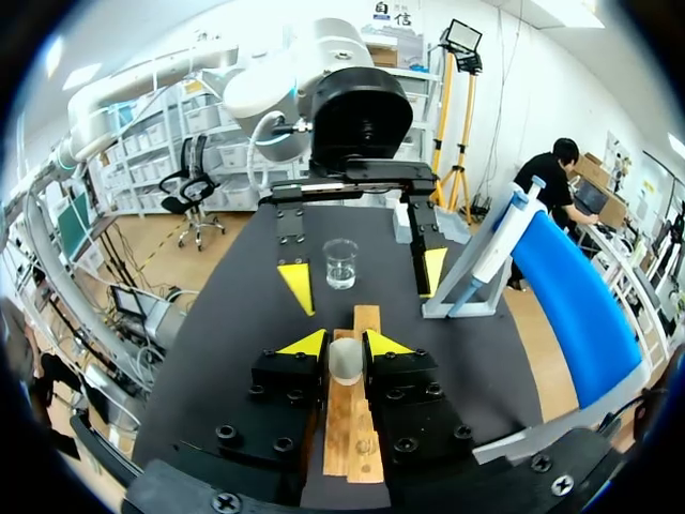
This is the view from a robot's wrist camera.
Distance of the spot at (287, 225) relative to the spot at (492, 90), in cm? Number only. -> 261
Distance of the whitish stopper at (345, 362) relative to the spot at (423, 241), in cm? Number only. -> 11
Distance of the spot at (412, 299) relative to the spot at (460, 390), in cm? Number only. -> 21
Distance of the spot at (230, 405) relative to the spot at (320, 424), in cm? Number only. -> 14
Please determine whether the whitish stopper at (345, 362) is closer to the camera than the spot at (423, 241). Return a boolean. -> true
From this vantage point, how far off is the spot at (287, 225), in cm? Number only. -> 16
